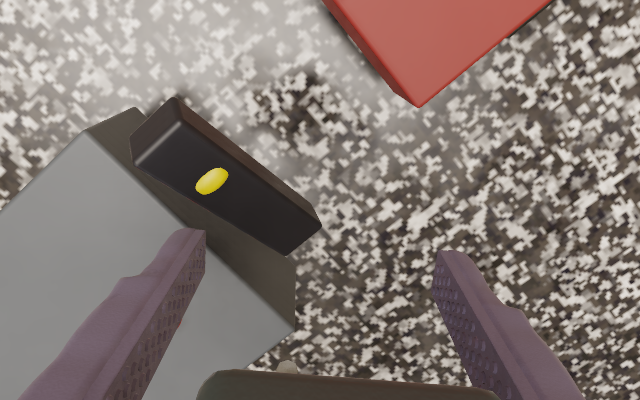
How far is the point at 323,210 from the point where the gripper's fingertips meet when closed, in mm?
116

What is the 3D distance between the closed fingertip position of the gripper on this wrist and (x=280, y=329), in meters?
0.058

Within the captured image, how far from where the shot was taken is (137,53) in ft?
0.813

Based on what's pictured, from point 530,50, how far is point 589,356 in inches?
8.44

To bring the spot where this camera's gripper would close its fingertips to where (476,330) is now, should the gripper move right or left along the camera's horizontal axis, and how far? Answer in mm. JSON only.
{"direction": "right", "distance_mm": 41}

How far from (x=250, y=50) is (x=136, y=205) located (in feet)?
0.356

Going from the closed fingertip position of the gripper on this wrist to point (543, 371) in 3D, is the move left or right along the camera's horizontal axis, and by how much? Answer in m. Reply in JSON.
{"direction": "right", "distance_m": 0.049}

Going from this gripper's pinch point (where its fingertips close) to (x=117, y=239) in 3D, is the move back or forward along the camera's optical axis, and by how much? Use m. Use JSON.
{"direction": "forward", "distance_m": 0.024}

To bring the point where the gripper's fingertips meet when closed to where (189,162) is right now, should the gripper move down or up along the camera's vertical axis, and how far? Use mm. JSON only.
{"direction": "up", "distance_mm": 34}

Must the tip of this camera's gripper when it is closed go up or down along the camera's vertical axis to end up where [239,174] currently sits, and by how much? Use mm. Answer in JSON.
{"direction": "up", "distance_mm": 30}

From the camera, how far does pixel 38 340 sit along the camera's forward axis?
20.6 cm

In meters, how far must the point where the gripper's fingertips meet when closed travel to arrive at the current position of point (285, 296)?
0.065

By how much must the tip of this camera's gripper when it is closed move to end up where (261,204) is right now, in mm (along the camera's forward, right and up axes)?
(7, -22, 20)

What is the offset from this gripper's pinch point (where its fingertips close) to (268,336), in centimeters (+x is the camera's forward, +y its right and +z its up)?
(4.3, -2.3, -3.9)

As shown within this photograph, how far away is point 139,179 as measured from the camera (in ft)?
0.607

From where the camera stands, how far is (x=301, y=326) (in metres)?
0.309

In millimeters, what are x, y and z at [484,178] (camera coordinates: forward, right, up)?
(279, 97, 13)

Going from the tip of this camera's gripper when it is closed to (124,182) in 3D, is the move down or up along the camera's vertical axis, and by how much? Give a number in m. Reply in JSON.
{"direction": "up", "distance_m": 0.028}

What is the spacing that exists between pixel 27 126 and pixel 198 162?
0.163 meters

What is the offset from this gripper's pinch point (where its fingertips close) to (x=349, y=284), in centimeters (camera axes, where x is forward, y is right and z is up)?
(13.2, 1.8, -3.2)
